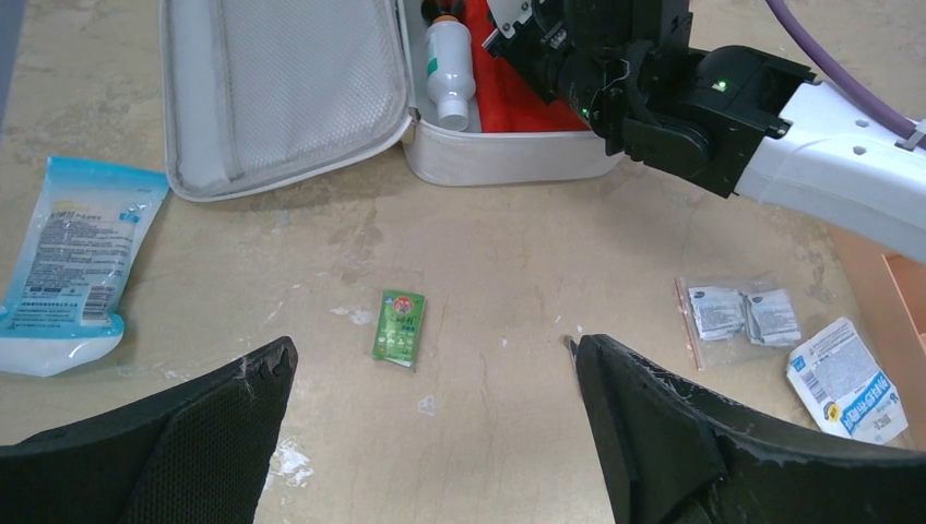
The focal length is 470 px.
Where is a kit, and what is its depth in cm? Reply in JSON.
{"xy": [512, 164], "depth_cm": 41.9}
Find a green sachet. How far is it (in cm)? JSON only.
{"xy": [399, 325], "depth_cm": 37.9}
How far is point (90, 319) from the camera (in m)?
0.343
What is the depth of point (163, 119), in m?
0.416
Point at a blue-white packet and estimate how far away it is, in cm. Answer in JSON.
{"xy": [851, 380], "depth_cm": 43.6}
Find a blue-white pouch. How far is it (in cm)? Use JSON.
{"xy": [76, 262], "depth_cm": 35.6}
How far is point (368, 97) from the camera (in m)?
0.358
